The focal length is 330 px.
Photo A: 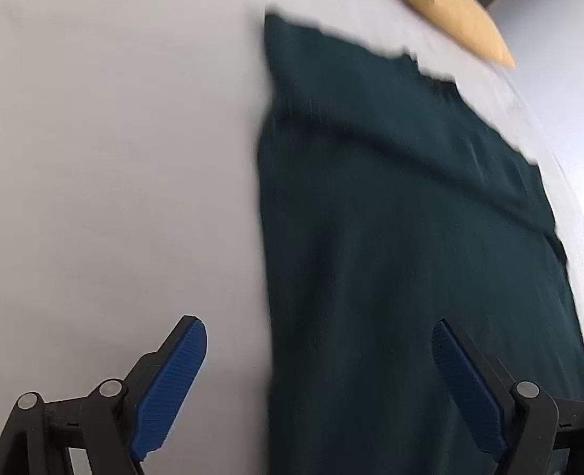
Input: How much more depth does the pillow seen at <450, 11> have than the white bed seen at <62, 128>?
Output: 19.4 inches
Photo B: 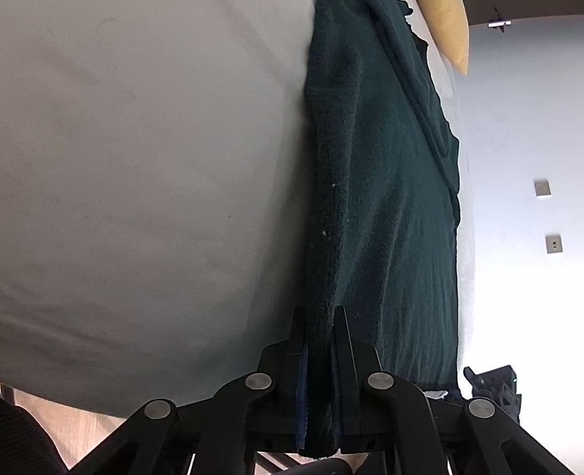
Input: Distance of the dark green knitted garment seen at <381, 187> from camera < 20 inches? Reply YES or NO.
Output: YES
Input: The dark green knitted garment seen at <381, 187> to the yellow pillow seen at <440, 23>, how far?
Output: 34.7 inches
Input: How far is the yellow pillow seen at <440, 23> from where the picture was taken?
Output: 29.8 inches
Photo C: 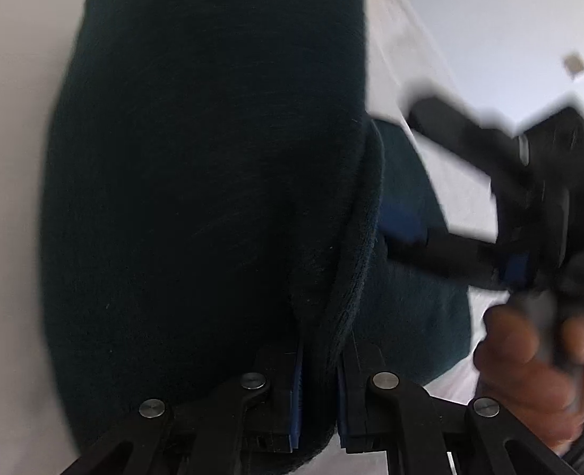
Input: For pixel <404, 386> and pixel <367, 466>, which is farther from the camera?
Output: pixel <367, 466>
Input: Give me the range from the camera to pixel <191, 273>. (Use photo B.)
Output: 4.1 inches
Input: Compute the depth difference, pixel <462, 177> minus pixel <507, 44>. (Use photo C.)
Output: -28.5 inches
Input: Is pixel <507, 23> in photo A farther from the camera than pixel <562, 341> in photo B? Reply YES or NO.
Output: YES
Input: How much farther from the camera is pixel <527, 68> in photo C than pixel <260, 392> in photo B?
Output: 40.5 inches
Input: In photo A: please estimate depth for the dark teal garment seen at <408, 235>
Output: 9.4 inches
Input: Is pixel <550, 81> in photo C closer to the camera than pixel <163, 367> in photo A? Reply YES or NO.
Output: NO
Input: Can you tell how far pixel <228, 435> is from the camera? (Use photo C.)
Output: 2.5 inches
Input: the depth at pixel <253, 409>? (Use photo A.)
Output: 5.6 inches
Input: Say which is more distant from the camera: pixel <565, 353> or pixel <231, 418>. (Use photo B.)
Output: pixel <565, 353>
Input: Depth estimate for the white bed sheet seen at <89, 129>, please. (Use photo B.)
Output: 2.9 inches
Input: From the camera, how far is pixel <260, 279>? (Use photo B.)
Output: 5.2 inches
